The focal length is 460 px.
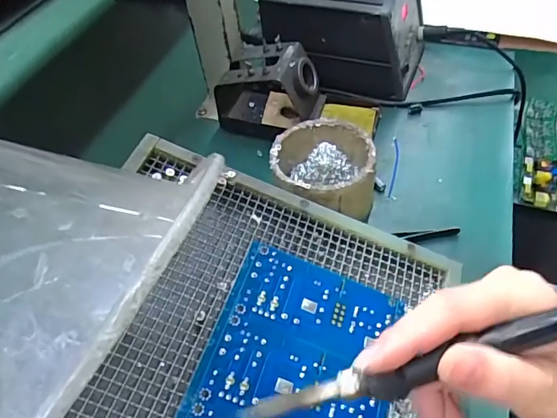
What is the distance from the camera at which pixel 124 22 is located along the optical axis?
766mm

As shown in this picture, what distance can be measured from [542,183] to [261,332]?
0.960m

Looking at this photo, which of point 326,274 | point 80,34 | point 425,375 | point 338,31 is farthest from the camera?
point 80,34

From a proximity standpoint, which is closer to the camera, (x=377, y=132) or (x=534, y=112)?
(x=377, y=132)

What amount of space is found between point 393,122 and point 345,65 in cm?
8.2

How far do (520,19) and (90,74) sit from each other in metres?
1.021

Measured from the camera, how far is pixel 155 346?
262 millimetres

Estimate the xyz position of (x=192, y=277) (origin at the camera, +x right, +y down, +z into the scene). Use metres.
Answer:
(-0.054, 0.043, 0.289)

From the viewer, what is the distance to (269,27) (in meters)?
0.500

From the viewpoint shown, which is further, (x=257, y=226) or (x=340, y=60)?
(x=340, y=60)

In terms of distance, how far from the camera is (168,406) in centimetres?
24.7

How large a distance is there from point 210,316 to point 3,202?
18.0cm

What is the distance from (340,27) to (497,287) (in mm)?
340

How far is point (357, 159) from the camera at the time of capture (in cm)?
42.1

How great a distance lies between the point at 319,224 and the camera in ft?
1.098

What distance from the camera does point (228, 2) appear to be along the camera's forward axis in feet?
1.489

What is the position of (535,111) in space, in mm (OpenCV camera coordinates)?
(659, -251, 1156)

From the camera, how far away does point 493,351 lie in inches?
7.39

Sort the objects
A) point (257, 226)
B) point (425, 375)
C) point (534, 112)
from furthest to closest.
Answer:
point (534, 112)
point (257, 226)
point (425, 375)

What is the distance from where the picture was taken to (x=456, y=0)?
3.648 feet

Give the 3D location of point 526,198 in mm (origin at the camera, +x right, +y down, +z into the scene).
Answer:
(548, -23, 994)

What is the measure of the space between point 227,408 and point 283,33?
15.69 inches

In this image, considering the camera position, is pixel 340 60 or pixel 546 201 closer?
pixel 340 60
